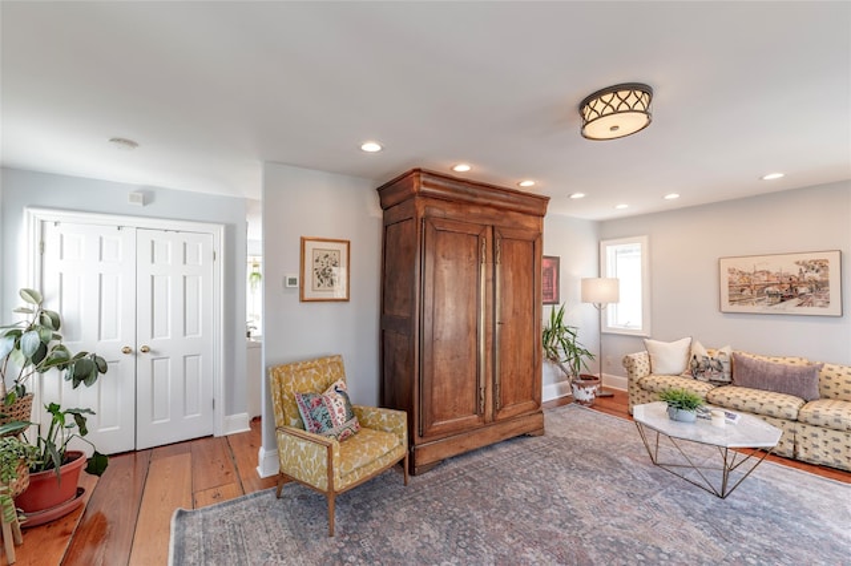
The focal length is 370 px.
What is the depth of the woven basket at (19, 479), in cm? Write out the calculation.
Opposite edges: (26, 463), (14, 497)
Real span ~ 20.2 cm
Span in pixels = sqrt((26 - 14)**2 + (497 - 463)**2) = 36 px
Distance = focal length * real span / span in pixels = 370 * 20.2 / 36 = 207.6 cm
